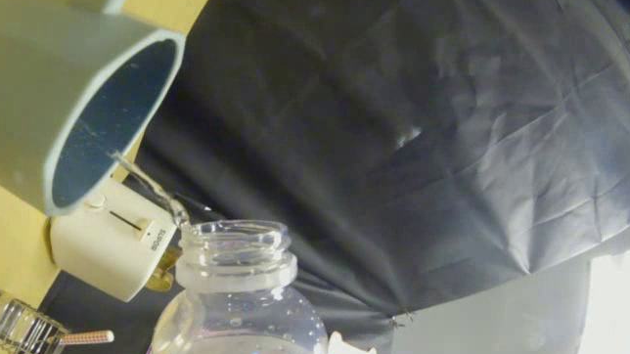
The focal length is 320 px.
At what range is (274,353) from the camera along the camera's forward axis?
3.25 inches

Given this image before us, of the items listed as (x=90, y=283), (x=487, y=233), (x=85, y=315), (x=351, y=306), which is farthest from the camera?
(x=351, y=306)

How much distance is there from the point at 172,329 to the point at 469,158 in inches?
34.37

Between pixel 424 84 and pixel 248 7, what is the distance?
0.447 metres

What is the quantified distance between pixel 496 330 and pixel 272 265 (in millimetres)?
1682

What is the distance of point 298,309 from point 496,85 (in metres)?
0.795

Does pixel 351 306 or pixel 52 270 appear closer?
pixel 52 270

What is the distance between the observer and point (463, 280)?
1170mm

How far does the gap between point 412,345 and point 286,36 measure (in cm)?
167.0

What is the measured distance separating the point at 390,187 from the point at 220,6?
2.345 feet

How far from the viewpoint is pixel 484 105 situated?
27.67 inches

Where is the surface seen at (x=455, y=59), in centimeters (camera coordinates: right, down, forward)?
(33.8, -32.5, 65.5)

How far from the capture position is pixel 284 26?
2.209 ft

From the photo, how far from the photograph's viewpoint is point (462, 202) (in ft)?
3.000

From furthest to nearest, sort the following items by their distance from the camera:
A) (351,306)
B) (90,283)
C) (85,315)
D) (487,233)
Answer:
1. (351,306)
2. (487,233)
3. (85,315)
4. (90,283)

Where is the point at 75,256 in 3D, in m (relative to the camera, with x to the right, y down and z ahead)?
(-0.310, 0.110, 0.322)

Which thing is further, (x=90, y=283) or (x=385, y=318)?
(x=385, y=318)

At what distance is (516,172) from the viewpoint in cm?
80.3

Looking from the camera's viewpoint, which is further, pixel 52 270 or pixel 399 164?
pixel 399 164

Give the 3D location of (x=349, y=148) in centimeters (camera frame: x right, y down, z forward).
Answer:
(9.5, -9.1, 86.3)

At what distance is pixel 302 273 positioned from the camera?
123.0cm

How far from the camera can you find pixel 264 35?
68.8 cm

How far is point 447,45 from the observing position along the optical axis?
641 mm
